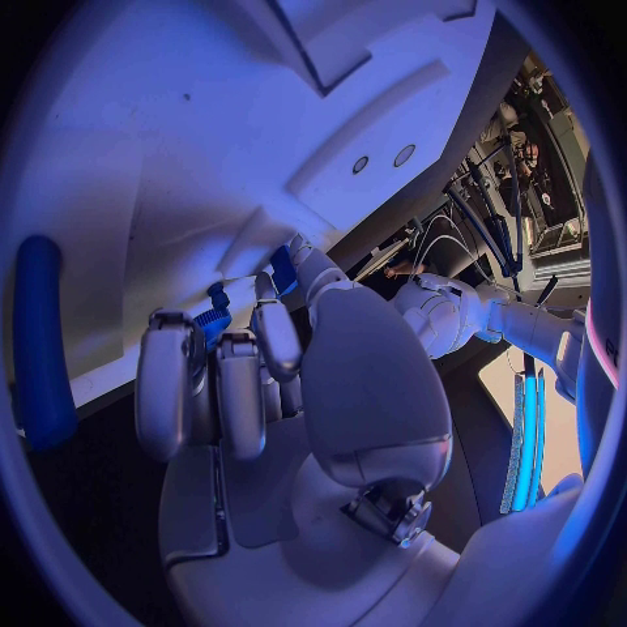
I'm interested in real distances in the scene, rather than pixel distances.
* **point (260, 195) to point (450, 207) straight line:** 157.3 centimeters
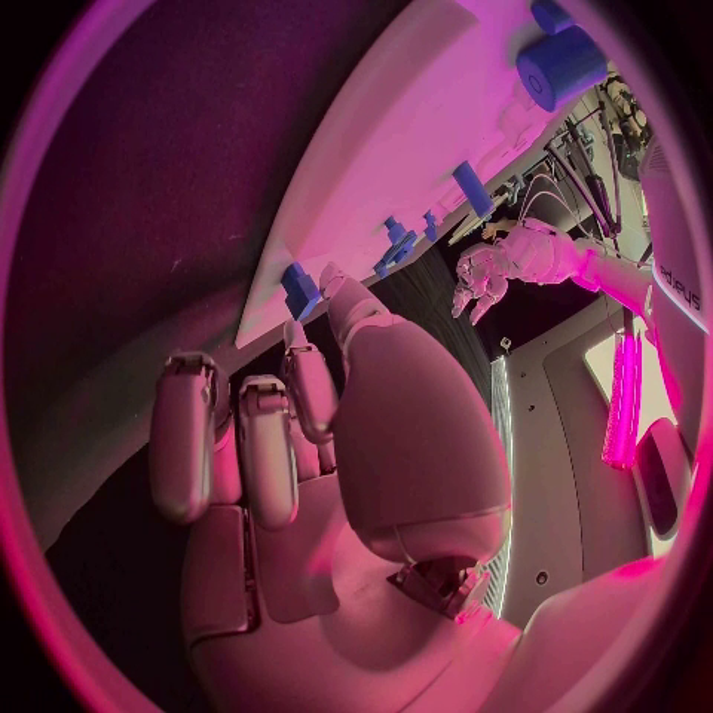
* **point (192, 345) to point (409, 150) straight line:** 15.9 centimeters
